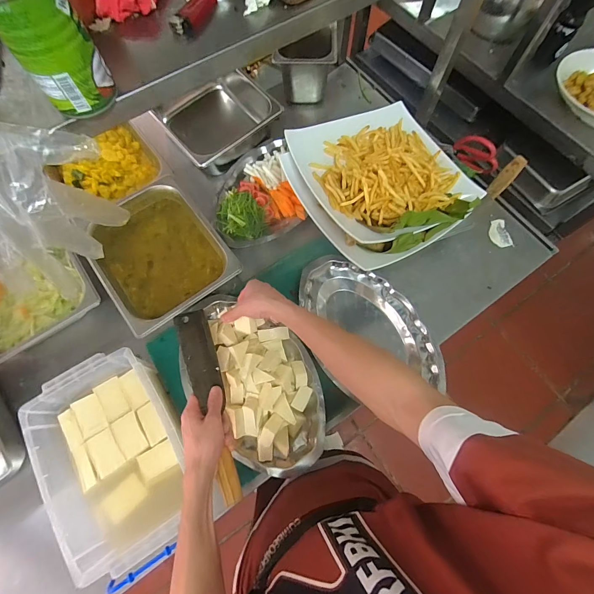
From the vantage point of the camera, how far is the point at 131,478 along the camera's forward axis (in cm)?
62.0

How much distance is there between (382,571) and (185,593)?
24.2 centimetres

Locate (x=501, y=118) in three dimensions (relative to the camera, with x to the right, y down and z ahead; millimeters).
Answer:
(840, -731, 1321)

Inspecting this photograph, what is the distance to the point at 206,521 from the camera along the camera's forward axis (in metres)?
0.437

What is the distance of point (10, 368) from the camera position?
2.424ft

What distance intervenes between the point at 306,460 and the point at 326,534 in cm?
22.2

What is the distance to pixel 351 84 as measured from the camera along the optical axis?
3.603 feet

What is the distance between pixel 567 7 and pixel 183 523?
1.811 meters

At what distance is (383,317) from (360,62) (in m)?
1.628

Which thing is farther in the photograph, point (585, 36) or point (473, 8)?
point (585, 36)

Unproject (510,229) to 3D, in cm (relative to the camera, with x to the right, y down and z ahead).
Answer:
(58.6, -18.5, 88.1)

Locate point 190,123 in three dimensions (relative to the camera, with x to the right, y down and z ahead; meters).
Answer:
(-0.350, -0.574, 1.062)

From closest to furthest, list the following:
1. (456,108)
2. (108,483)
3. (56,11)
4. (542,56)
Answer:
(56,11), (108,483), (542,56), (456,108)

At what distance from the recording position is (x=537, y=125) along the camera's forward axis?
1.162 meters

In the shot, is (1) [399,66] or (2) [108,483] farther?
(1) [399,66]

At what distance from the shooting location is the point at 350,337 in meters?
0.459

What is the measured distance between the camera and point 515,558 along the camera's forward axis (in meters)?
0.236

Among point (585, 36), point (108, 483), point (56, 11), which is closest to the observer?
point (56, 11)

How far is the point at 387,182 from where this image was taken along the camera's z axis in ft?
2.374

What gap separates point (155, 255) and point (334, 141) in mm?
543

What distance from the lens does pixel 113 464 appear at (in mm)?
622

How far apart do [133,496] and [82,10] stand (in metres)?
0.782
